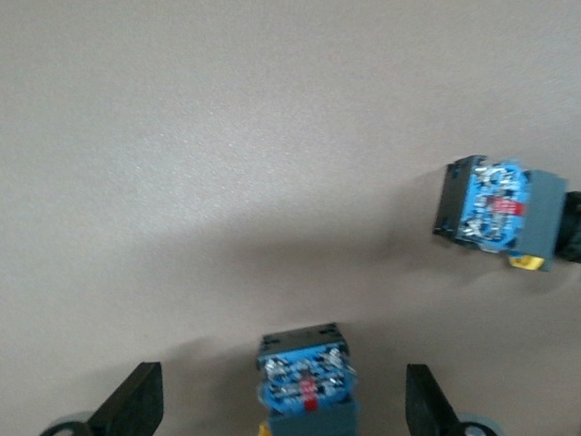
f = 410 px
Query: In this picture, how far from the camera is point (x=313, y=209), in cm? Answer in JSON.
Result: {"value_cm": 17.8}
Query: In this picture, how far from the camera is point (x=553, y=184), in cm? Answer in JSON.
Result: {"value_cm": 15.1}
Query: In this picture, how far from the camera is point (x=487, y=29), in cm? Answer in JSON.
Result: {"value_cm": 17.5}
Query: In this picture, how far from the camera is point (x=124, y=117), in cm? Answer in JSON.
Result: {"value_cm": 17.5}
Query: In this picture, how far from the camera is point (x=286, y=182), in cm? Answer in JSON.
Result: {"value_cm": 17.7}
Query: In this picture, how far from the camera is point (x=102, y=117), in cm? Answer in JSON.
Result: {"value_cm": 17.5}
